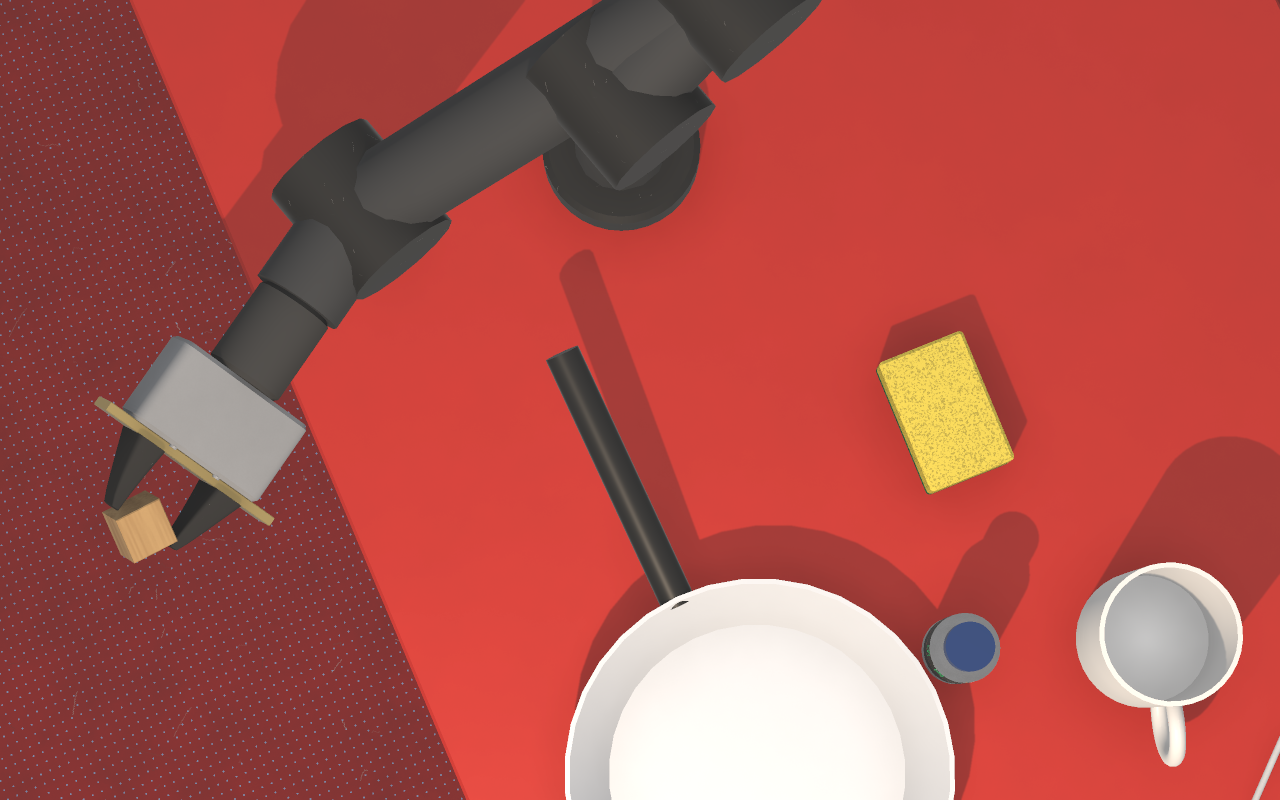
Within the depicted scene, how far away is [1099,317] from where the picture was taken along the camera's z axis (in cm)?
196.6

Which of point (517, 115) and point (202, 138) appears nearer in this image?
point (517, 115)

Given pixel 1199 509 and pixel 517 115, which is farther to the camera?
pixel 1199 509

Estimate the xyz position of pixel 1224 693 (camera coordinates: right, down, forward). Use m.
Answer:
(0.368, 0.185, 1.941)

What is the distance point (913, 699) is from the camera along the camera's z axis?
1913 mm

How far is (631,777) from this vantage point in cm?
193.0

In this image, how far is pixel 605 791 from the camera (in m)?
1.925

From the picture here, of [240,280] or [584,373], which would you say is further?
[240,280]

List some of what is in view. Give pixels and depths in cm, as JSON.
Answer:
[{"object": "mug", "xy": [1160, 644], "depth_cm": 194.0}, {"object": "bottle", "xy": [961, 648], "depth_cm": 185.4}]

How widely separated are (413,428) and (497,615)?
13.0cm

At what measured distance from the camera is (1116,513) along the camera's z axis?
1953mm

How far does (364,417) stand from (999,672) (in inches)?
17.05

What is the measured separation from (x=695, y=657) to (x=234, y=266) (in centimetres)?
86.1

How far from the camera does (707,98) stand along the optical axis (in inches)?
69.92

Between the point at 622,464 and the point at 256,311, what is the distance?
24.2 cm

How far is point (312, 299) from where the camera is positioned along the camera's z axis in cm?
186.6

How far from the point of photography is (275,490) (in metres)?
2.637

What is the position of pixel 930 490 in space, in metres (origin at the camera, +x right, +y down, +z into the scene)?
(0.182, 0.057, 1.929)
